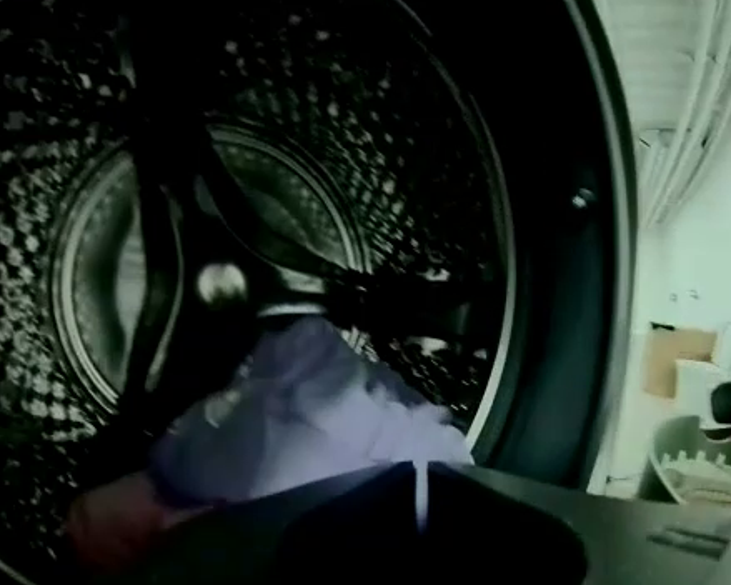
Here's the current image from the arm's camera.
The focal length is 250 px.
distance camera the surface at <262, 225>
roughly 0.401 m
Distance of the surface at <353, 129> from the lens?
roughly 0.355 m
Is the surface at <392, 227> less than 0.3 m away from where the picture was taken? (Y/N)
N
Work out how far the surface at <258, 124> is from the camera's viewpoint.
roughly 0.399 m
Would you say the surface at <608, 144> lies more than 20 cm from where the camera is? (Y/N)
N
